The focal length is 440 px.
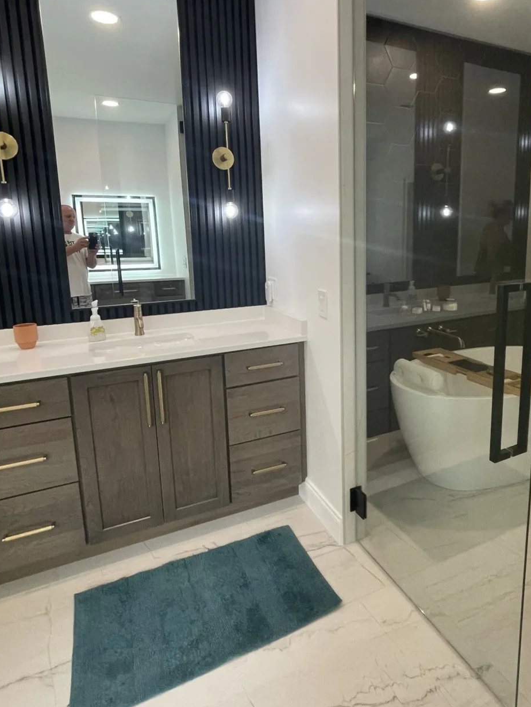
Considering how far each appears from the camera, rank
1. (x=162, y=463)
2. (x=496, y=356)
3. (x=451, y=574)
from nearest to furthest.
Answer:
1. (x=496, y=356)
2. (x=451, y=574)
3. (x=162, y=463)

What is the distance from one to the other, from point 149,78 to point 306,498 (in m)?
2.46

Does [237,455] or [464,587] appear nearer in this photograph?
[464,587]

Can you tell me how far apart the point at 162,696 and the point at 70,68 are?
8.83 ft

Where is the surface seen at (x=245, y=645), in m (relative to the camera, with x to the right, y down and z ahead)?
(-0.05, 1.07, 1.78)

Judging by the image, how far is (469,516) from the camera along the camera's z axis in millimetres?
2075

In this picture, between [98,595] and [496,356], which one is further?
[98,595]

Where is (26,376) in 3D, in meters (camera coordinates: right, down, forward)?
(-0.92, 0.07, 1.92)

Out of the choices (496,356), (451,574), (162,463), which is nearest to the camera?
(496,356)

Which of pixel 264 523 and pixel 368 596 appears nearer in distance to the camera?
pixel 368 596

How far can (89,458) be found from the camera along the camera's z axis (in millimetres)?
2095

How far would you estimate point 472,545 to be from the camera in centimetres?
194

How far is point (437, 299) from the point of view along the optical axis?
2.15m

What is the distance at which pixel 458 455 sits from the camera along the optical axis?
6.99 feet

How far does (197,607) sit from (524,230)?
2.02m

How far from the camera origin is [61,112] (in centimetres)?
222

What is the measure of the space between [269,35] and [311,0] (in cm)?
52

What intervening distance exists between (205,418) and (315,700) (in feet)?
3.82

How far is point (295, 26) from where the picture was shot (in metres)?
1.96

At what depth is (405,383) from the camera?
224 cm

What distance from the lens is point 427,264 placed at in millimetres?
2147

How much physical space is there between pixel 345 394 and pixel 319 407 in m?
0.26

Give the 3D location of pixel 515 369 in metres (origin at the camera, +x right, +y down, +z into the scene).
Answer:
(0.91, 0.05, 1.49)
